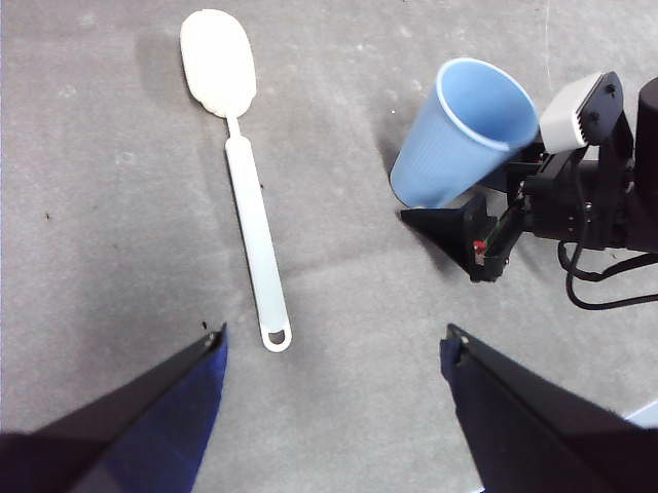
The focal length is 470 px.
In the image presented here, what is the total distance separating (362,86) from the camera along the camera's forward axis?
0.46m

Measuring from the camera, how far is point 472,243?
335 mm

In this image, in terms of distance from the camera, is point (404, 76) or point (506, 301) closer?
point (506, 301)

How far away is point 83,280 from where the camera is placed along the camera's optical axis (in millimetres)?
290

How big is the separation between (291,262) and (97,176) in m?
0.15

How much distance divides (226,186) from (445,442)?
0.788 feet

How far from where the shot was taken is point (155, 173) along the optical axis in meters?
0.34

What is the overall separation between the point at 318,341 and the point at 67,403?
0.492 ft

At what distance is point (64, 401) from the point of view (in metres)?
0.26

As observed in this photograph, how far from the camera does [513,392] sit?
0.09 meters

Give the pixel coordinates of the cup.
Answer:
(462, 133)

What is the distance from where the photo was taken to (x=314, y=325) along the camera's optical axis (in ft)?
1.06

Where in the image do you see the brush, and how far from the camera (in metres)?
(252, 236), 0.323 metres

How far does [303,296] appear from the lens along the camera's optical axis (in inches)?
13.07

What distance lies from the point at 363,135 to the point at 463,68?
0.372ft

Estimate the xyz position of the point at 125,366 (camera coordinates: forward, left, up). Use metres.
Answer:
(0.275, 0.123, -0.070)

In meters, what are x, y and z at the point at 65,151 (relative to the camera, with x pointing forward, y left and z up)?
(0.328, 0.190, 0.067)

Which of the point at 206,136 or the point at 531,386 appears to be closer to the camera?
the point at 531,386

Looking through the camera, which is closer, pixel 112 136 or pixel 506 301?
pixel 112 136
